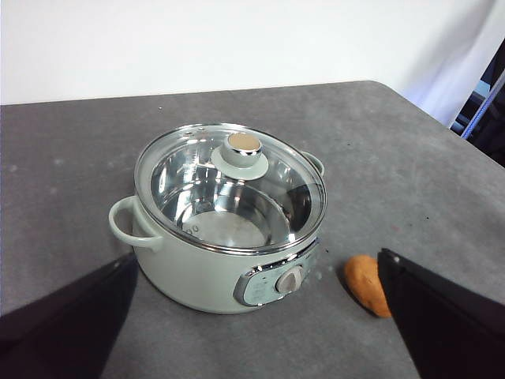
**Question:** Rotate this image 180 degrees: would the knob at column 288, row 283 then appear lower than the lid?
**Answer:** no

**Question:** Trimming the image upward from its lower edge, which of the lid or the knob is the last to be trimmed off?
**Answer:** the lid

